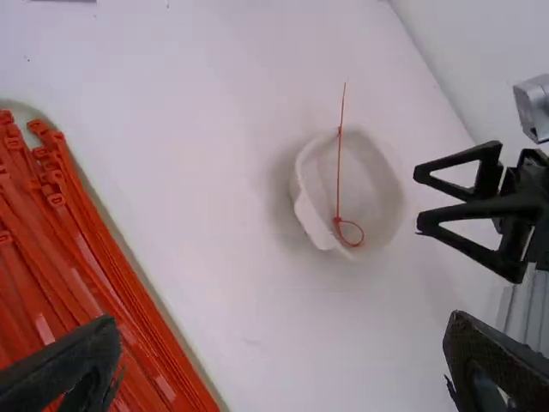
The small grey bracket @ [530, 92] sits 10.1 inches from the gripper's fingertips.
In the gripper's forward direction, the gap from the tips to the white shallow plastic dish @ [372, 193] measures 14.4 inches.
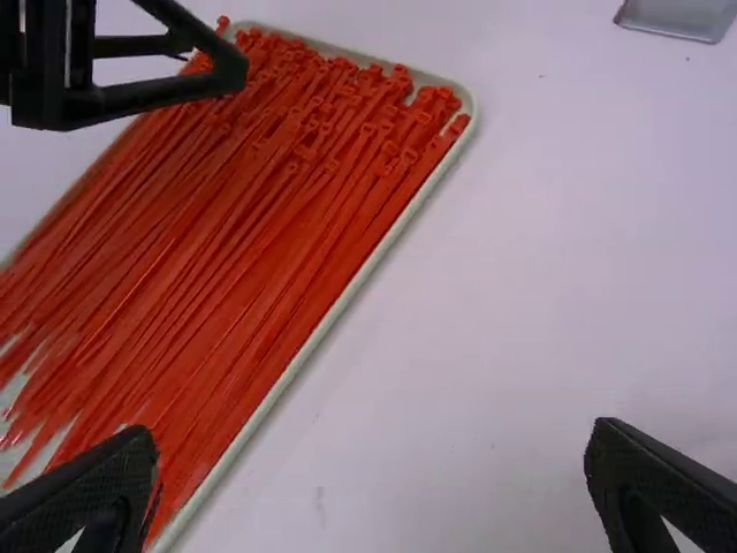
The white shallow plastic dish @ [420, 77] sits 11.1 inches from the gripper's fingertips.
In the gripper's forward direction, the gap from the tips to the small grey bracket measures 10.3 inches.
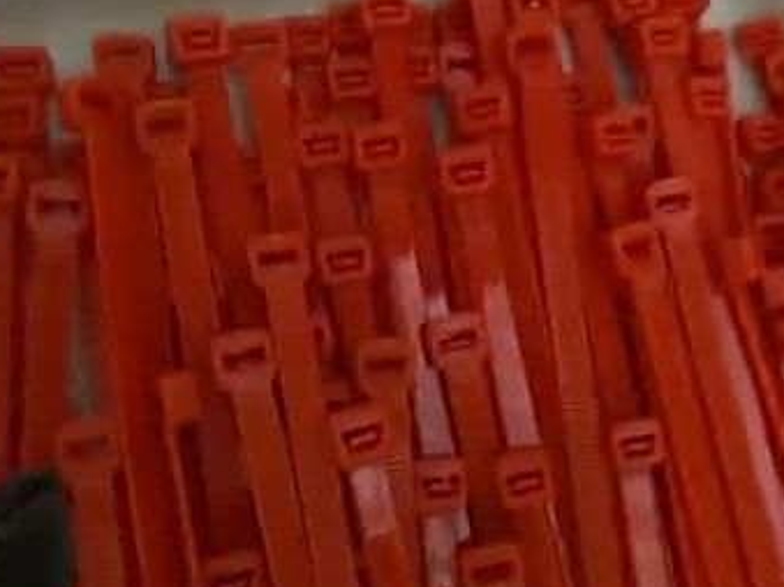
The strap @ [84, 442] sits 2.9 inches from the gripper's fingertips.
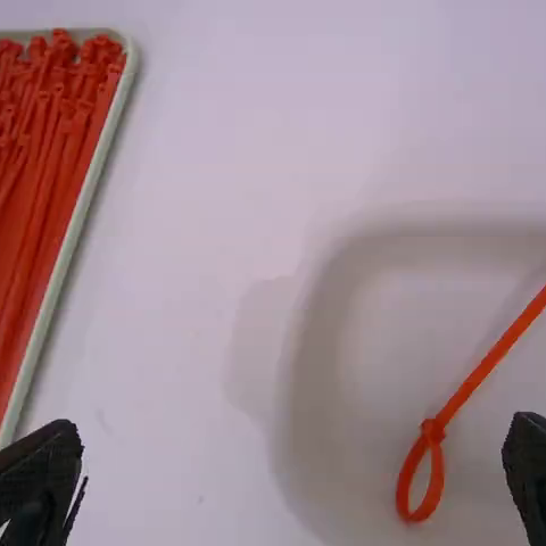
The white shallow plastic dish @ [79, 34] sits 13.8 inches from the gripper's fingertips.
